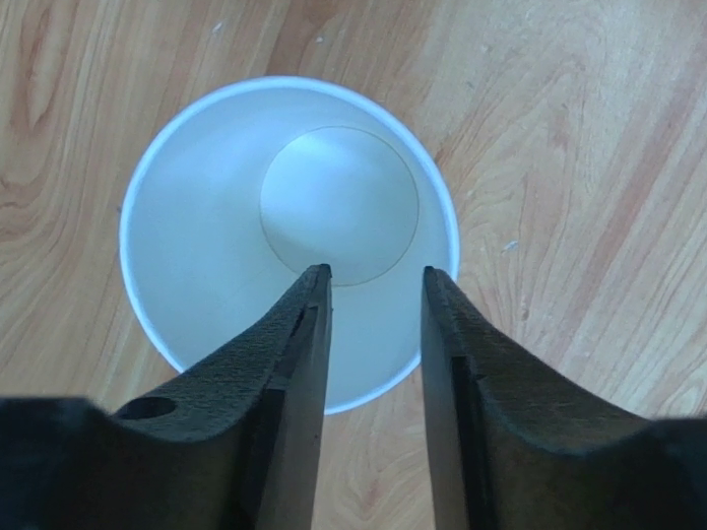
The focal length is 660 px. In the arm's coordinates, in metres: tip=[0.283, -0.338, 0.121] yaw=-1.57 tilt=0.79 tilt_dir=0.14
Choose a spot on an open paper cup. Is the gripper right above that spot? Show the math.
Open paper cup: pixel (208, 214)
Where the gripper would land: (412, 230)
Error right in the picture ~ -0.062 m
Error up in the picture ~ 0.009 m
Picture right, in the arm's axes = (cos(yaw), sin(yaw)) = (cos(-1.57), sin(-1.57)) = (0.001, -1.000)
Picture up, in the arm's axes = (-sin(yaw), cos(yaw)) = (1.000, 0.001)
Move = error right * picture right + error up * picture up = -0.062 * (0.001, -1.000) + 0.009 * (1.000, 0.001) = (0.009, 0.062) m
Target = tip + move = (0.283, -0.338) + (0.009, 0.062) = (0.292, -0.276) m
Length of the move = sqrt(0.009**2 + 0.062**2) = 0.063 m
Lined up (within 0.02 m)? 0.063 >= 0.02, so no
